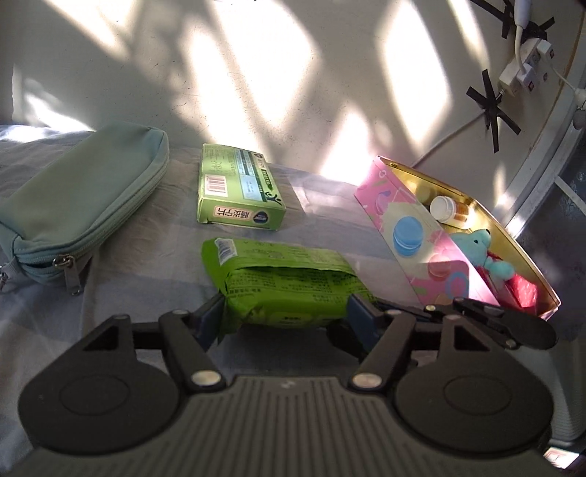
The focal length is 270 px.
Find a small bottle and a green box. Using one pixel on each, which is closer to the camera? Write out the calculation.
Small bottle: pixel (445, 208), depth ≈ 44.3 cm
Green box: pixel (238, 191), depth ≈ 24.9 cm
Comparison: 24.9 < 44.3
Answer: green box
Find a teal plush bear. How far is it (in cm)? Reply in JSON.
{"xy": [483, 249], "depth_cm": 30.2}
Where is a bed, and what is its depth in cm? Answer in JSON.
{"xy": [154, 257], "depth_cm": 18.9}
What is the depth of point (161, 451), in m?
0.036
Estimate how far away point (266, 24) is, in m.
0.264
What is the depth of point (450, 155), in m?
0.453
